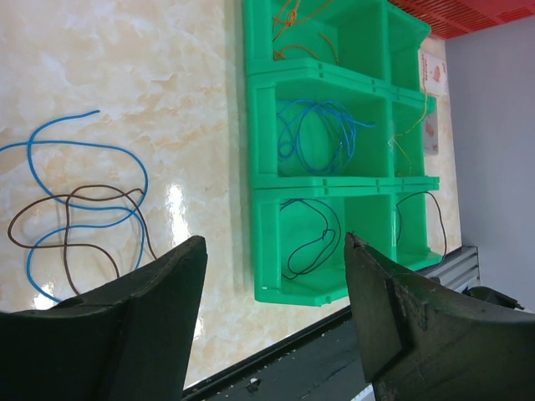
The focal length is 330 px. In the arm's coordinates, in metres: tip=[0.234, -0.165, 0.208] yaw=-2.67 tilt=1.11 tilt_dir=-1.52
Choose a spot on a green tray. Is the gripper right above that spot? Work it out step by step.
Green tray: pixel (251, 109)
Spot straight below the gripper: (143, 236)
Offset right in the picture ≈ 0.099 m
Offset up in the picture ≈ 0.133 m
Picture right, in the arm's axes = (cos(yaw), sin(yaw)) = (cos(-2.67), sin(-2.67)) = (-0.891, -0.454)
Picture up, in the arm's axes = (-sin(yaw), cos(yaw)) = (0.454, -0.891)
Move = offset right × picture right + offset up × picture up = 0.099 × (-0.891, -0.454) + 0.133 × (0.454, -0.891) = (-0.028, -0.163) m
New position = tip + move = (0.234, -0.165) + (-0.028, -0.163) = (0.206, -0.328) m
Length of the move = √((-0.028)² + (-0.163)²) = 0.165 m
Lined up (within 0.02 m)? 0.165 ≥ 0.02, so no
